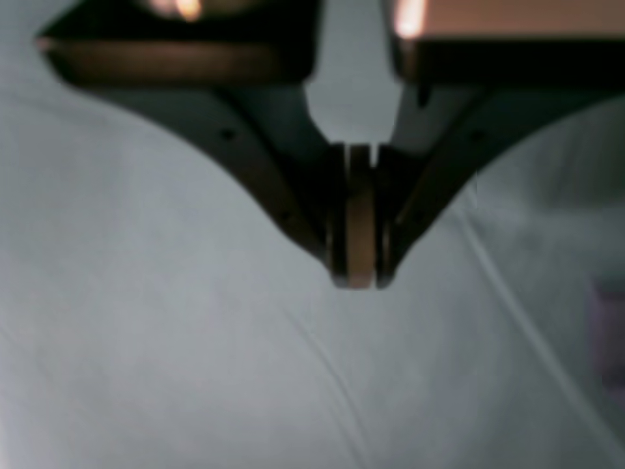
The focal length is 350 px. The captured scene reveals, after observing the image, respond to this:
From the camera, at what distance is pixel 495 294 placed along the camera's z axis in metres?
0.200

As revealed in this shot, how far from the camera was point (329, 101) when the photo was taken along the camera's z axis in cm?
20.7

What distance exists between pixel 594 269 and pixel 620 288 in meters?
0.018

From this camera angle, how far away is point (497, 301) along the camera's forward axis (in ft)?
0.658

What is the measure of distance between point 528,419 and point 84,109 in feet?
1.166

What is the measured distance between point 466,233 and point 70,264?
0.286 metres

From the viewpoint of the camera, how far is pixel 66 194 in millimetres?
274

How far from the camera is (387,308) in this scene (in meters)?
0.221

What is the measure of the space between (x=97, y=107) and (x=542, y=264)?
0.301 metres

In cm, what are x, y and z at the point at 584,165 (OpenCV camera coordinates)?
(14.7, -3.8, 17.4)

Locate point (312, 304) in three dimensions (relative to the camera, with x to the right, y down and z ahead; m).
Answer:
(0.000, 0.048, 0.236)

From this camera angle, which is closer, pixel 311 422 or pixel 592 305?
pixel 592 305

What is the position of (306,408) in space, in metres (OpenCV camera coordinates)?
(-0.004, 0.125, 0.253)

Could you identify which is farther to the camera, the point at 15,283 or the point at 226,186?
the point at 15,283

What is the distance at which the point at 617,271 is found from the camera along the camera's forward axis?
0.586ft

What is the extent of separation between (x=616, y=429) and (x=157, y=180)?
333 mm

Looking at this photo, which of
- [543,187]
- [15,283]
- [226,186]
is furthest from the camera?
[15,283]

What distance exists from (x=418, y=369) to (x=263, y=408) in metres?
0.119

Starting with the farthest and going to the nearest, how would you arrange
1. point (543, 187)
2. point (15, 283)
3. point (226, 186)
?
point (15, 283)
point (226, 186)
point (543, 187)

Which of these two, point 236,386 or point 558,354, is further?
point 236,386

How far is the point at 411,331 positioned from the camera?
0.219 meters

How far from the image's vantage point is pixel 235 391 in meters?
0.267

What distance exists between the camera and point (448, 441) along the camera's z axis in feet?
0.743
